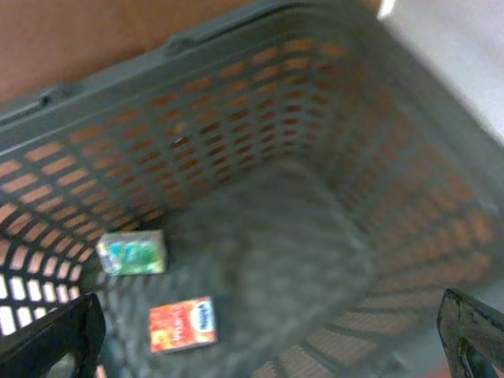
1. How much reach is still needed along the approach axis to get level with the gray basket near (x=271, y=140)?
About 37.7 centimeters along the axis.
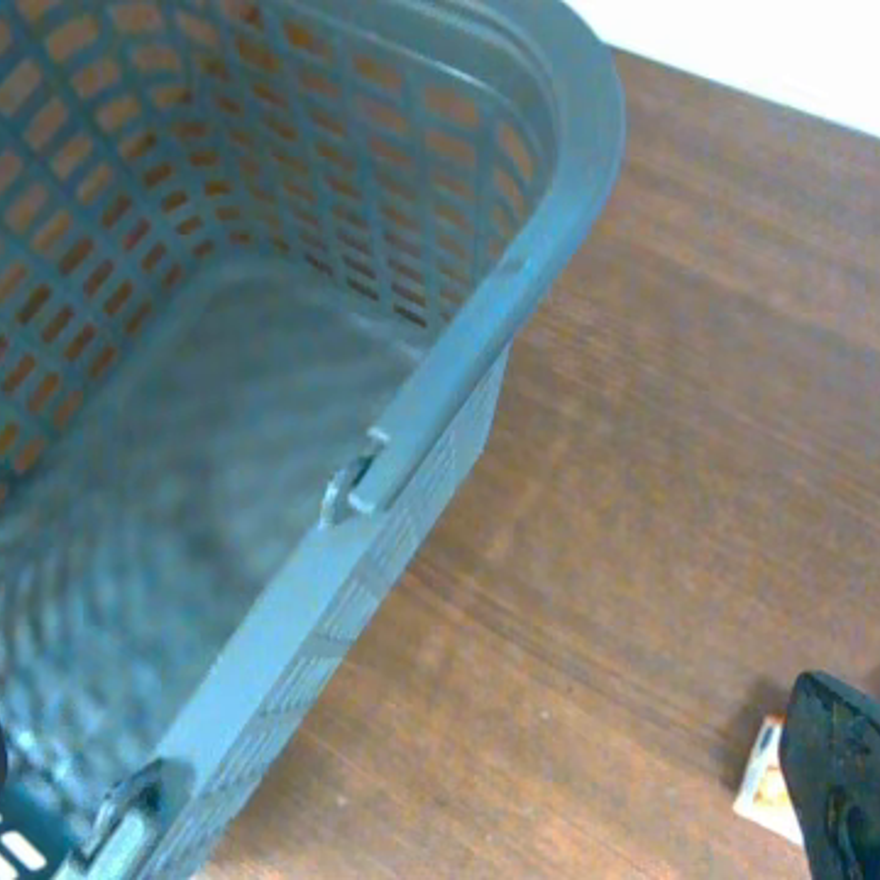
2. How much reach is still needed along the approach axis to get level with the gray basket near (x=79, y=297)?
About 38.2 centimeters along the axis.
